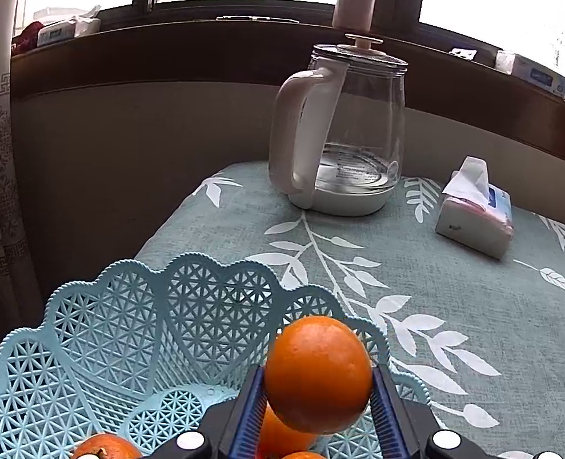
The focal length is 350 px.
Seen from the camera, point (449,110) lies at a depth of 53.7cm.
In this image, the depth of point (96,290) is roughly 17.8cm.
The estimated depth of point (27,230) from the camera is 78.9cm.
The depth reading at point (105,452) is 11.5cm.
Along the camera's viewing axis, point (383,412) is 8.6cm out.
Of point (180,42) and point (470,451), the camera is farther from point (180,42).
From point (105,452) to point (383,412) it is 11.8cm.
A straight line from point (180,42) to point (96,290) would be 53.4cm long.
